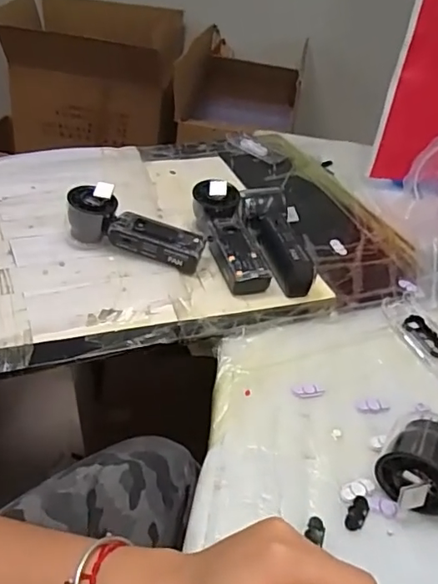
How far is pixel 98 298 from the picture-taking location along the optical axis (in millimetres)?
543

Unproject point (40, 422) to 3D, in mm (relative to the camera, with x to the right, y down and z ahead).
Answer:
(-446, 326, 1284)

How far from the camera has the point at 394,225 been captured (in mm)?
756

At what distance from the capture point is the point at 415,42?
0.750 m

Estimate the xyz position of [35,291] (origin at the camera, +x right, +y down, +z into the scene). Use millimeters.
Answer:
(-194, 0, 540)

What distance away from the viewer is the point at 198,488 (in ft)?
1.379

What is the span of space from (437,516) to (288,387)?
15.1 cm

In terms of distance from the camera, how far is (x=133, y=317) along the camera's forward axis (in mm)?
532

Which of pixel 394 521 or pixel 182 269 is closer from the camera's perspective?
pixel 394 521

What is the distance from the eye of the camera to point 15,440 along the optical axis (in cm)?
125.7

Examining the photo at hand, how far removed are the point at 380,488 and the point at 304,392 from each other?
10.2 centimetres

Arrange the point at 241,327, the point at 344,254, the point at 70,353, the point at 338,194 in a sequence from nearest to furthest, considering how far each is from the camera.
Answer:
the point at 70,353 → the point at 241,327 → the point at 344,254 → the point at 338,194

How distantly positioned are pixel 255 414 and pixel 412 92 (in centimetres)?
57.2

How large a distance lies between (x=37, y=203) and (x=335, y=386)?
1.459 feet

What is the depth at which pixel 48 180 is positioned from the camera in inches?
29.08

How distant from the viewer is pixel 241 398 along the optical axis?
0.490 m

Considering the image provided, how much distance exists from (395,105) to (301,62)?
3.406 feet

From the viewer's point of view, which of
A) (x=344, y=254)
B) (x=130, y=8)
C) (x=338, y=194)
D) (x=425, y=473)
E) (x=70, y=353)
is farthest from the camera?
(x=130, y=8)

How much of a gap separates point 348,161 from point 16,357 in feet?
2.400

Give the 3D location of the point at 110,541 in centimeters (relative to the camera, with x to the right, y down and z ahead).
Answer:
(-6.9, 15.6, 33.0)

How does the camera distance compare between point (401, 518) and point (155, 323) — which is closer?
point (401, 518)

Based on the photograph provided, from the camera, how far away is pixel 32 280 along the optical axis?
0.556m

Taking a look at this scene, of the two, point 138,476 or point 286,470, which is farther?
point 138,476
